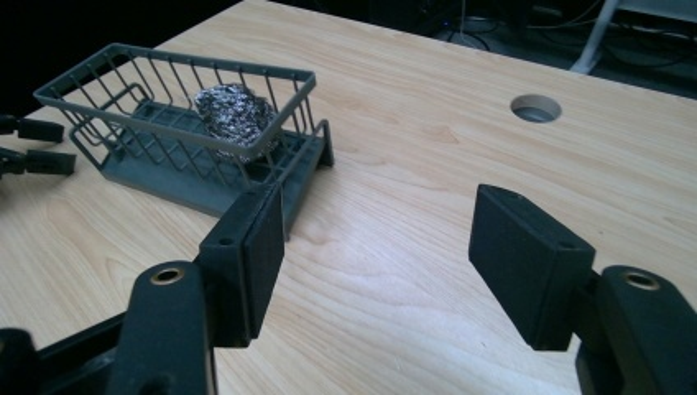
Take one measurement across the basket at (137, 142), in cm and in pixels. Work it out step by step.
Physical span ≈ 25.5 cm
Edge pixels: (55, 79), (331, 165)
Span in the image = √((331 - 55)² + (165 - 79)²) = 289 px
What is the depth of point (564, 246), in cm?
7.0
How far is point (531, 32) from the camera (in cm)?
166.8
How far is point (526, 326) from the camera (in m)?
0.077
